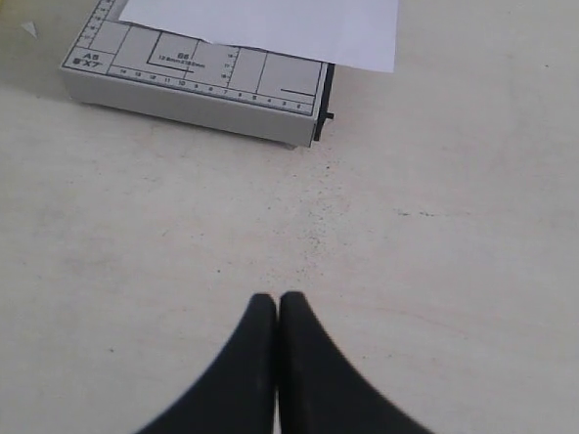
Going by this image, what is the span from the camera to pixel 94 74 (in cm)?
32.3

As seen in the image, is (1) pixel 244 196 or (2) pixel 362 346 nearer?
(2) pixel 362 346

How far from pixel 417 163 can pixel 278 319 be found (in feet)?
0.91

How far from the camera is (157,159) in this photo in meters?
0.34

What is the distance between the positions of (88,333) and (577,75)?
0.43 metres

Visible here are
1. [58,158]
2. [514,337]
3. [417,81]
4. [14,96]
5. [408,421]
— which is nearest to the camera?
[408,421]

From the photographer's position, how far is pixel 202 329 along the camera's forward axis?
28.4 cm

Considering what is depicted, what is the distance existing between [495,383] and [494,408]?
1.3cm

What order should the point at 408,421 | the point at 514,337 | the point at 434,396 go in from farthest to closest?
1. the point at 514,337
2. the point at 434,396
3. the point at 408,421

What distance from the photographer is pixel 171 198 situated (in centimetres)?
32.4

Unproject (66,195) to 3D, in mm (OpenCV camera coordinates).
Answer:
(-147, -14, 318)

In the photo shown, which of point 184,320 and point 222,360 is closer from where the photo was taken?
point 222,360

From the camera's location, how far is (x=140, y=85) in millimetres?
321

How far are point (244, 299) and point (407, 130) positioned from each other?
0.596 feet

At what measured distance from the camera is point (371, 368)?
28.3cm

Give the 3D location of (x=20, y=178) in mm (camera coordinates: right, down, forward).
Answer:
(-180, -26, 321)

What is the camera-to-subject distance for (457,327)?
29.9 cm

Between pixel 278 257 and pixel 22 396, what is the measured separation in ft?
0.52

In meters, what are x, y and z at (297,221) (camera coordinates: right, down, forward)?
(0.006, 0.003, 0.324)

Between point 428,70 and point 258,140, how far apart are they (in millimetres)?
162

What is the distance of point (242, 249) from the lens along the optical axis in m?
0.31

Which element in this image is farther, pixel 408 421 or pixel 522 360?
pixel 522 360

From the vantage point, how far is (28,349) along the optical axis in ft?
0.89
